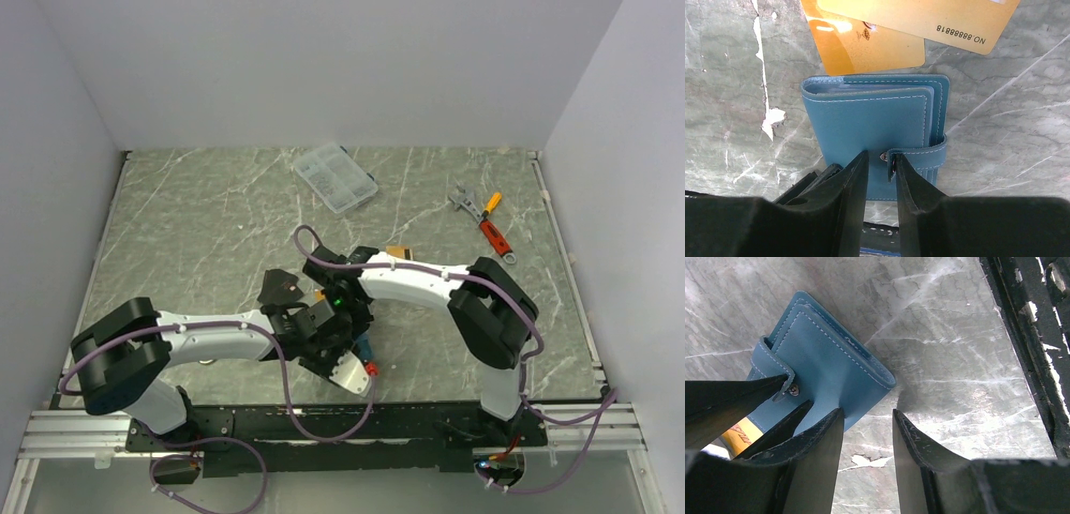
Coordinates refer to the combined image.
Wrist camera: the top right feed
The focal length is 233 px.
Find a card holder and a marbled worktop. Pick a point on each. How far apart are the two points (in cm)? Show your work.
Card holder: at (873, 115), depth ≈ 12.8 cm
Marbled worktop: at (1027, 123), depth ≈ 14.7 cm
Gap in the image plane ≈ 9.7 cm
Depth gap = 14.7 − 12.8 = 1.9 cm
Distance = √(gap in the image plane² + depth gap²) = √(9.7² + 1.9²) = 9.9 cm
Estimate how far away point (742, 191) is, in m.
0.220
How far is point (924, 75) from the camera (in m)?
0.125
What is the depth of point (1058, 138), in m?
0.154
